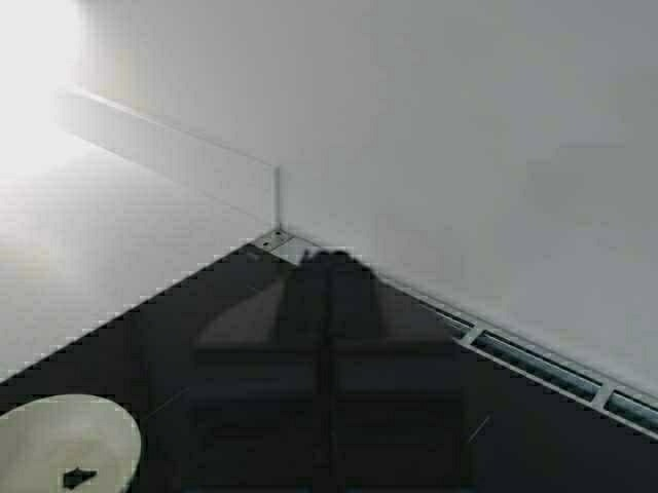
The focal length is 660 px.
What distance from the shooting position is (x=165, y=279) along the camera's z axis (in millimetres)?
891

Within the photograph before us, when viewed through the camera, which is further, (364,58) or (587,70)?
(364,58)

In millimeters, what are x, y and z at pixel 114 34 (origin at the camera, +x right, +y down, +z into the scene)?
(-405, -327, 1097)

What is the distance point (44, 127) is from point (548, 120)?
3.427ft

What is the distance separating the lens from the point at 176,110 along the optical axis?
1068 mm

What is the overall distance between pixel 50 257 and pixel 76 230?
0.074m

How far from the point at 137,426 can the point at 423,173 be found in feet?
1.422

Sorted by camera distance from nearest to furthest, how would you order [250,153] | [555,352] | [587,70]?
[587,70] < [555,352] < [250,153]

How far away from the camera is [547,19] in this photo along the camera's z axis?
65.5 centimetres

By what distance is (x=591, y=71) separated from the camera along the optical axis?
0.647 m

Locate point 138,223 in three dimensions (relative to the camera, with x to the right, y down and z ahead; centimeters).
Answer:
(-33.8, -1.1, 101.6)

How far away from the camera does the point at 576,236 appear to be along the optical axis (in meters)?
0.725

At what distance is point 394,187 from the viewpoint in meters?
0.853

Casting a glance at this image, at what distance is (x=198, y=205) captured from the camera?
1.070 metres

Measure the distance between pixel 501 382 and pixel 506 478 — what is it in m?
0.132

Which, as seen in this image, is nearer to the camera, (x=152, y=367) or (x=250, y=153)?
(x=152, y=367)

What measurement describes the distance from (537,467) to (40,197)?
865 millimetres

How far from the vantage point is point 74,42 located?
1.177 meters

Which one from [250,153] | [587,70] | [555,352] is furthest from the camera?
[250,153]

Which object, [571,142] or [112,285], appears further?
[112,285]

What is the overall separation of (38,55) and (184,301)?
0.718 metres

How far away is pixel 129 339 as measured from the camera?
2.574 ft

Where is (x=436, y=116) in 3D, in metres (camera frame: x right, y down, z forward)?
(0.092, -0.134, 0.775)
